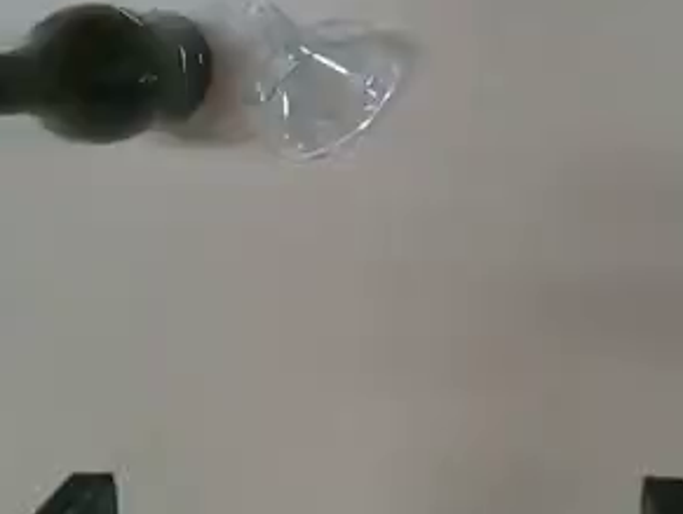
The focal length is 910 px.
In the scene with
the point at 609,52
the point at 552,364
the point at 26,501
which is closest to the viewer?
the point at 609,52

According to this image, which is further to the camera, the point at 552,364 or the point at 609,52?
the point at 552,364

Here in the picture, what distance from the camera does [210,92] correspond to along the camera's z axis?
0.69m

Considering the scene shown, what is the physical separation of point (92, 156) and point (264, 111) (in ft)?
0.44

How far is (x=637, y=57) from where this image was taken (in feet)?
2.11

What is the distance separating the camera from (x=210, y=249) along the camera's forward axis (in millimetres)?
712

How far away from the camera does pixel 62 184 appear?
2.341ft

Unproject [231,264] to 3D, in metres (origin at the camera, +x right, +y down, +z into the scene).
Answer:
(-0.083, 0.004, 0.713)

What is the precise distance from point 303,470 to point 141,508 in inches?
5.36

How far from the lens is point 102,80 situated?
522 mm

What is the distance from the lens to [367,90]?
2.204 ft

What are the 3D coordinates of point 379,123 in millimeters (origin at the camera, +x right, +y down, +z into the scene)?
(29, -100, 676)

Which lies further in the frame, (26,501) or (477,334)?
(26,501)

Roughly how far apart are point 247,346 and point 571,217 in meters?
0.27

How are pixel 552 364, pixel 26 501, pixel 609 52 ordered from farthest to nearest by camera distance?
pixel 26 501 > pixel 552 364 > pixel 609 52

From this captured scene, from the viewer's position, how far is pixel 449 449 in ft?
2.39

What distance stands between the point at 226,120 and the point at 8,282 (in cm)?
21.5

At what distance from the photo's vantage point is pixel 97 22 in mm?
536

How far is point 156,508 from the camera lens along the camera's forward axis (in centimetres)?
76.6

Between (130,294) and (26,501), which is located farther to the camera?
(26,501)

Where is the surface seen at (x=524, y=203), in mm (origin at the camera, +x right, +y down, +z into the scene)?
(138, -41, 677)

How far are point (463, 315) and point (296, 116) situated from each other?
0.649ft

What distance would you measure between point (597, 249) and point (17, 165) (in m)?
0.45
